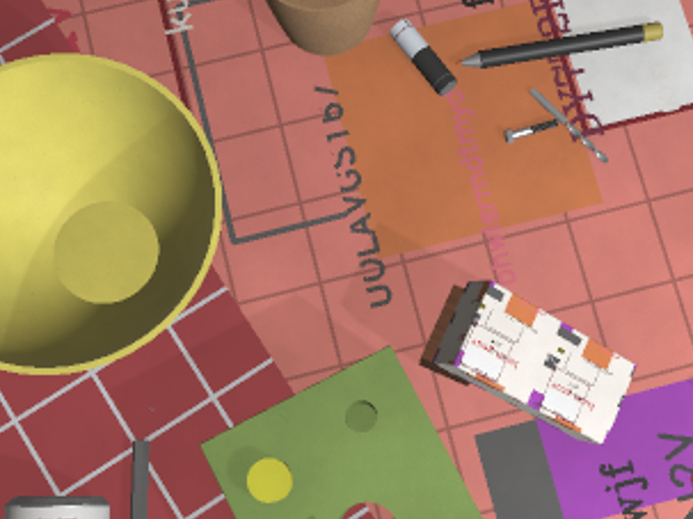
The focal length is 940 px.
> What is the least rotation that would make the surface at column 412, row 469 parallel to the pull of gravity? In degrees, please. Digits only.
90
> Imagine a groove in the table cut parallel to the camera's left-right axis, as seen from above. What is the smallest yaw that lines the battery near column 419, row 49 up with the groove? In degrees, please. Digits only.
54
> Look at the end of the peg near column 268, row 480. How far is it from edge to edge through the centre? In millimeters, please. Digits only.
22
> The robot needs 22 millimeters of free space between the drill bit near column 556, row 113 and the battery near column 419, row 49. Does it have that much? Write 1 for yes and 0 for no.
1
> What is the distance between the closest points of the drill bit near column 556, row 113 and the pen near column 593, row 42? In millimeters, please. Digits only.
17
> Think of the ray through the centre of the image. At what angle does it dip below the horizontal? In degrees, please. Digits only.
76
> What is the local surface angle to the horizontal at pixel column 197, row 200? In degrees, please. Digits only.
62
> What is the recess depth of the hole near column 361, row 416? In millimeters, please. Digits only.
24
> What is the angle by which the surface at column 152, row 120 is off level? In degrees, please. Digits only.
63
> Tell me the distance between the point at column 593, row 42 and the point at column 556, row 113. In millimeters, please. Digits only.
49
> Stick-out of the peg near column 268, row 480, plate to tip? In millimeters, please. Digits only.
11
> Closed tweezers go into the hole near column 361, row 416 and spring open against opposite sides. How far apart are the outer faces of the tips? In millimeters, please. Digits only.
17
